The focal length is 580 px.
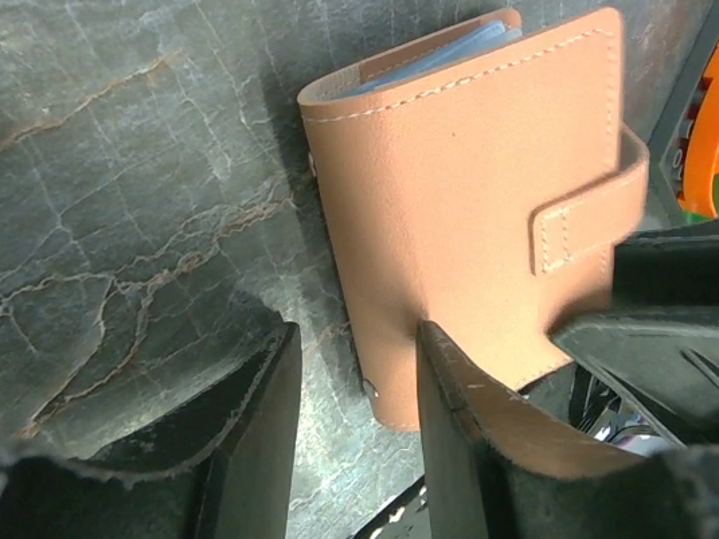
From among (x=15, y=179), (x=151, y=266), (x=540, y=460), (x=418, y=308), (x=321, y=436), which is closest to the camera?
(x=540, y=460)

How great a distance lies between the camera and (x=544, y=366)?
0.578 feet

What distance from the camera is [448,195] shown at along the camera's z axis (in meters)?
0.13

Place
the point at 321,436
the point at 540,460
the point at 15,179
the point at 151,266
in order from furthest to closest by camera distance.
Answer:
the point at 321,436 > the point at 151,266 > the point at 15,179 > the point at 540,460

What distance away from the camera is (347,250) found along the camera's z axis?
5.48 inches

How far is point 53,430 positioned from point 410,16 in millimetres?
123

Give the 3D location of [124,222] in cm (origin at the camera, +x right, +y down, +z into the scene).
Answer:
(-4.5, -0.9, 11.0)

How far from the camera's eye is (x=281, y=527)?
0.11 m

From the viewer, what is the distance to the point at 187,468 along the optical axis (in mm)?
62

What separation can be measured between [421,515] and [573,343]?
12.2 centimetres

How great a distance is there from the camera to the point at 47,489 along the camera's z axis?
37 millimetres

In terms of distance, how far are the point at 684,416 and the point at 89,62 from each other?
0.19 meters

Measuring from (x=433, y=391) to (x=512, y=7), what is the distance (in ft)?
0.40

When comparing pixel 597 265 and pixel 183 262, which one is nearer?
pixel 183 262

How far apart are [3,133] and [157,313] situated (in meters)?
0.05

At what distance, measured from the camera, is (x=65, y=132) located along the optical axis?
0.320 ft

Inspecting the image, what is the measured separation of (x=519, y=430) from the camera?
80mm

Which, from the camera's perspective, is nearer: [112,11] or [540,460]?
[540,460]

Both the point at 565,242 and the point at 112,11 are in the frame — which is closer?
the point at 112,11

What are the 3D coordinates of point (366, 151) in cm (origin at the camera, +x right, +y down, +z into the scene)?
(0.1, -2.4, 11.9)

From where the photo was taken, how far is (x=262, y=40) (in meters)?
0.12

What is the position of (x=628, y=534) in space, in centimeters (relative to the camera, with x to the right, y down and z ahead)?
(1.8, 1.8, 3.9)

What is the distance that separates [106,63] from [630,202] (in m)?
0.13
